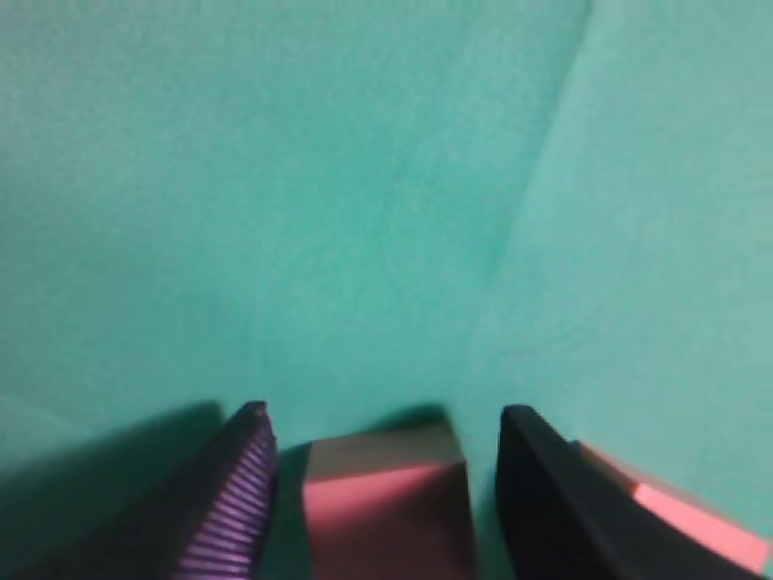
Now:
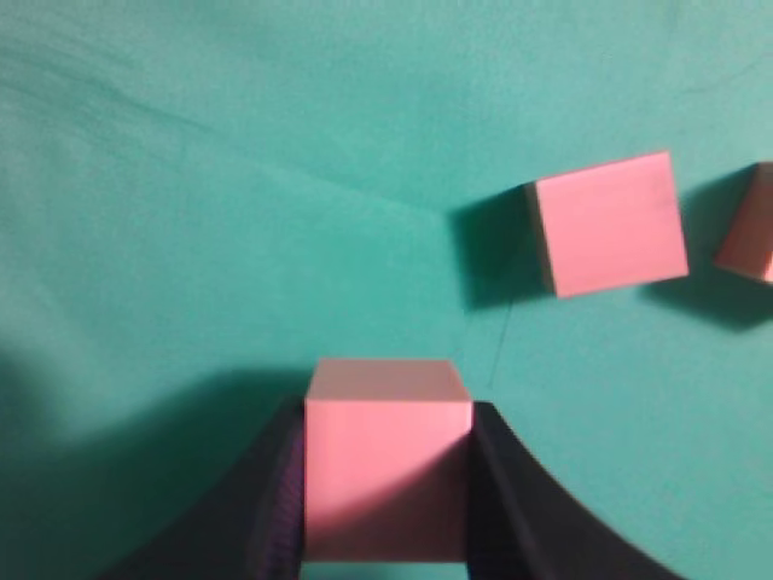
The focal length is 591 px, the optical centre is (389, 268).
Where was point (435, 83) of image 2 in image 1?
[213, 305]
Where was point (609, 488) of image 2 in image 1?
out of view
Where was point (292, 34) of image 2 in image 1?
[29, 220]
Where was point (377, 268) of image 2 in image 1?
hidden
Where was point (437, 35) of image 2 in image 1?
[221, 248]
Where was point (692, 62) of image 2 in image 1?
[512, 318]
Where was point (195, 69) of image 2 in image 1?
out of view
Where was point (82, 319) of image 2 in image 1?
out of view
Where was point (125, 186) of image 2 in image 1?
out of view
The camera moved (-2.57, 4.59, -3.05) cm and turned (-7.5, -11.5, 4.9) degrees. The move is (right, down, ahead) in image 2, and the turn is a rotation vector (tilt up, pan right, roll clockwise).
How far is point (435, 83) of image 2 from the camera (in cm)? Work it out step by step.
Same point in image 1: (213, 305)
Lens distortion: small
Without the rotation = (213, 305) rotated by (7.5, 11.5, -4.9) degrees = (337, 237)
Shift in y = 237 - 83 = 154 px
Pixels from centre = 237 - 268 = -31 px
Depth = (focal length × move down - pixels from centre × move ahead) / shift = (591 × 4.59 - (-31) × (-3.05)) / 154 = (2712.69 - 94.55) / 154 = 2618.14 / 154 = 17.0 cm
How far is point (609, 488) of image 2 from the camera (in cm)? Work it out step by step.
Same point in image 1: out of view, so can't triangulate
Estimated depth ≈ 17.9 cm
